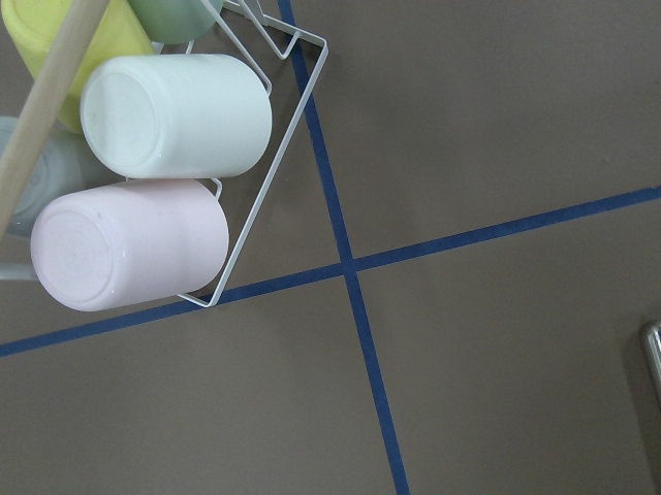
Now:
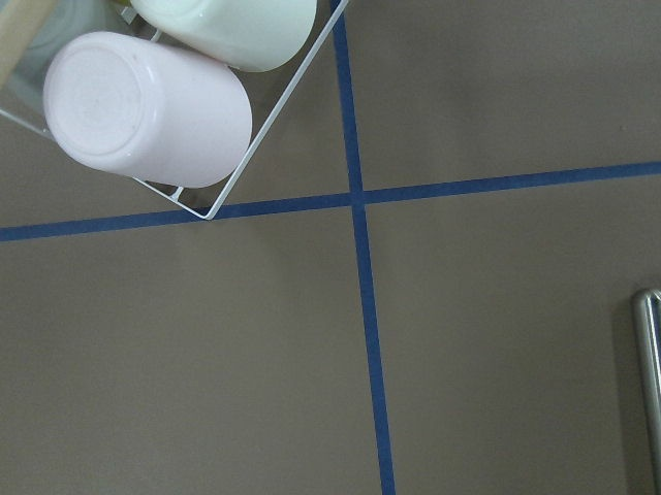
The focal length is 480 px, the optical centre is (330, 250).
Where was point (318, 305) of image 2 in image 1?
[325, 375]
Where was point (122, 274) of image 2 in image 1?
[141, 367]
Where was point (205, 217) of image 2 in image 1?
[207, 305]
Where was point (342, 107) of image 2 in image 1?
[322, 183]
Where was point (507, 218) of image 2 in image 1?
[499, 266]
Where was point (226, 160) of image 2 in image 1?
[207, 270]
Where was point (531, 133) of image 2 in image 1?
[511, 180]
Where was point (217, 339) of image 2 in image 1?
[234, 418]
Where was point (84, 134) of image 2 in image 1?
[68, 285]
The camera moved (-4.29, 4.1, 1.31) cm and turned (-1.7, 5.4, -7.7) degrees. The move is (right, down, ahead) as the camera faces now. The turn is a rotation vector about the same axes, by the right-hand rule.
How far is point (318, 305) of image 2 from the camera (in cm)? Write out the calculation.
Match in image 1: (325, 375)
Lens distortion: small
With the camera's turn undone = (325, 375) rotated by (1.7, -5.4, 7.7) degrees = (264, 356)
Disparity in x = 264 − 318 = -54 px
Pixels from centre = 264 − 330 = -66 px
Depth = (focal length × move right − pixels from centre × move ahead) ÷ disparity = (480 × (-4.29) − (-66) × 1.31) ÷ (-54) = (-2059.2 − (-86.46)) ÷ (-54) = -1972.74 ÷ (-54) = 36.5 cm
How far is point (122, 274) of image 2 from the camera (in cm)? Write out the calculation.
Match in image 1: (141, 367)
Lens distortion: small
With the camera's turn undone = (141, 367) rotated by (1.7, -5.4, 7.7) degrees = (74, 326)
Disparity in y = 326 − 274 = 52 px
Pixels from centre = 326 − 250 = 76 px
Depth = (focal length × move down − pixels from centre × move ahead) ÷ disparity = (480 × 4.1 − 76 × 1.31) ÷ 52 = (1968 − 99.56) ÷ 52 = 1868.44 ÷ 52 = 35.9 cm
